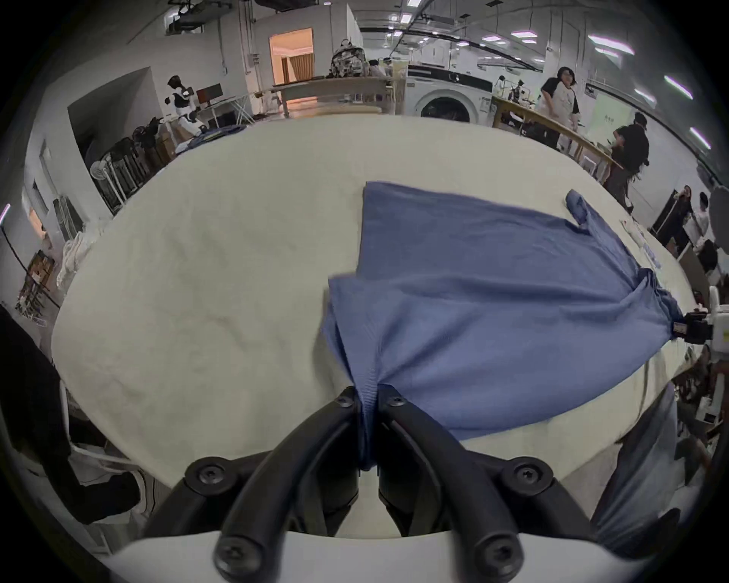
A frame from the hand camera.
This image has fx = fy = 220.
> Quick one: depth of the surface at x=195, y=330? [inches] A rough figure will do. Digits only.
7
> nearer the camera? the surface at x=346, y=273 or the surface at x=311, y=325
surface at x=311, y=325
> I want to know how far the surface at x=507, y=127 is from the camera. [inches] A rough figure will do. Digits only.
145
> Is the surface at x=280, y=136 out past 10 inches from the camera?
yes
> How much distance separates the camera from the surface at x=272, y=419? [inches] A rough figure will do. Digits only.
6
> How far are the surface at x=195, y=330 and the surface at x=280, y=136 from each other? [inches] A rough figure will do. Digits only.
25
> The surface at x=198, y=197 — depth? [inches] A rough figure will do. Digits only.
13
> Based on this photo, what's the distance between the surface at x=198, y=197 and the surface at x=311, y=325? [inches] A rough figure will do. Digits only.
15
